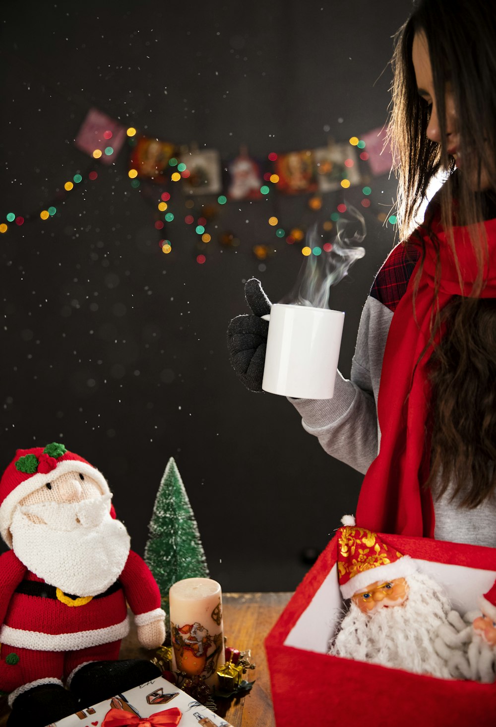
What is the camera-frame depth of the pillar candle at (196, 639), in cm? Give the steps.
Edge pixels: (204, 577), (210, 688)
True size across the line of sight ≈ 16.0 cm
Size in the image = sqrt((210 - 204)^2 + (688 - 577)^2) = 111 px
Focal length ≈ 620 px
Distance from the camera = focal length * true size / size in the image = 620 * 16.0 / 111 = 89.4 cm
